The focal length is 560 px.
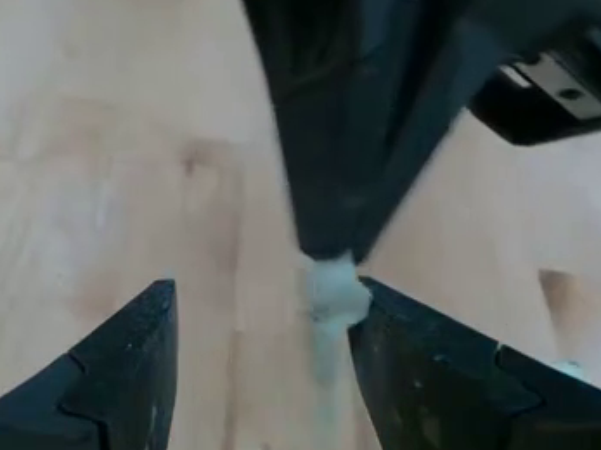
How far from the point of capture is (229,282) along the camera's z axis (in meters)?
0.229

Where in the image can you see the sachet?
[331, 293]

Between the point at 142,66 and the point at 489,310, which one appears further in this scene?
the point at 142,66

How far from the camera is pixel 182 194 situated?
24.7 centimetres

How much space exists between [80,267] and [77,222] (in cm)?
2.2

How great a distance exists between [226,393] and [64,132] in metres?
0.141

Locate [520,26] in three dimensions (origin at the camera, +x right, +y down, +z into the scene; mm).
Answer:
(46, -42, 126)

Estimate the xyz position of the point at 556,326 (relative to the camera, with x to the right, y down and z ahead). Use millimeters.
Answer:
(109, 43, 265)

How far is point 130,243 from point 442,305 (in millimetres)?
135

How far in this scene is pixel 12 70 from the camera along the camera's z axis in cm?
26.0

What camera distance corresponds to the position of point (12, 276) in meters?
0.202

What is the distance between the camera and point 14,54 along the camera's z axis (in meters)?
0.267

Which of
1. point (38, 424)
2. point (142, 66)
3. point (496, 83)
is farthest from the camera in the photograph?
point (142, 66)

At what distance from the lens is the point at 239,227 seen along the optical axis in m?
0.246

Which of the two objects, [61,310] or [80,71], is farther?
[80,71]

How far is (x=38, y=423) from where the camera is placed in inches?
2.11

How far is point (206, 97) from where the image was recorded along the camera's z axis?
0.942ft

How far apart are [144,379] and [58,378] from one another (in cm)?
1.2
